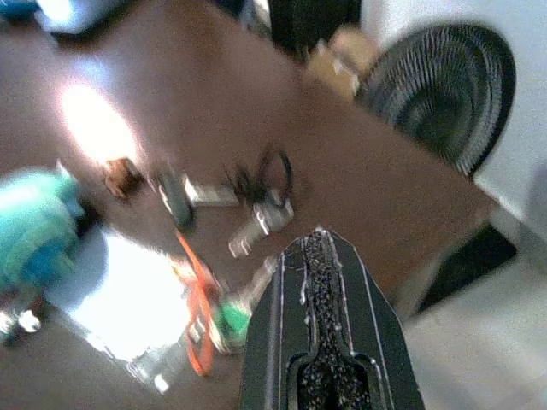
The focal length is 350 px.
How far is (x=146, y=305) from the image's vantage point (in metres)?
0.185

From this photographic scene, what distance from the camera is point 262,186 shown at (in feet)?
0.724

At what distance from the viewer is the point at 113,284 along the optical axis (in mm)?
195

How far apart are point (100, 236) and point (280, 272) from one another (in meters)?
0.169

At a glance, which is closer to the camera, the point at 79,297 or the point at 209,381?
the point at 209,381

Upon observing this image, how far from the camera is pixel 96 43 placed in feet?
1.190

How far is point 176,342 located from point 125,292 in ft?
0.143

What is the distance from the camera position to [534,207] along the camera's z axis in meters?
0.780

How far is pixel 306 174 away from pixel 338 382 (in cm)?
16.7

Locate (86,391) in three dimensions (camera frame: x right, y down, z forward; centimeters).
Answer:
(-9.0, 9.0, 16.5)

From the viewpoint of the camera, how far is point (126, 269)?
0.653 ft

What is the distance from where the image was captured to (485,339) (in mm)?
806

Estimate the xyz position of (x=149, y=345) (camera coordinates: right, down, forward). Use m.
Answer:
(-0.063, 0.071, 0.173)

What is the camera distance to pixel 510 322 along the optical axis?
0.812 meters

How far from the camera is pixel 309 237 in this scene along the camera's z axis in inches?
3.83

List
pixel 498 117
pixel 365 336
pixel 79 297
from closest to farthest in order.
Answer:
pixel 365 336 < pixel 79 297 < pixel 498 117

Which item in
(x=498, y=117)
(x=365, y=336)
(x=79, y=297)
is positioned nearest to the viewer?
(x=365, y=336)

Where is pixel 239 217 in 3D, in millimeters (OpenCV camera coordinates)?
(-22, 8, 211)

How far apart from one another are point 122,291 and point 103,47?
0.282 metres

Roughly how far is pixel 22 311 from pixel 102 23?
1.073ft

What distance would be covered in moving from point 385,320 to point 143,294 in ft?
0.501

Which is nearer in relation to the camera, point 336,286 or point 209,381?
point 336,286

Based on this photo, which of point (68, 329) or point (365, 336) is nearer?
point (365, 336)
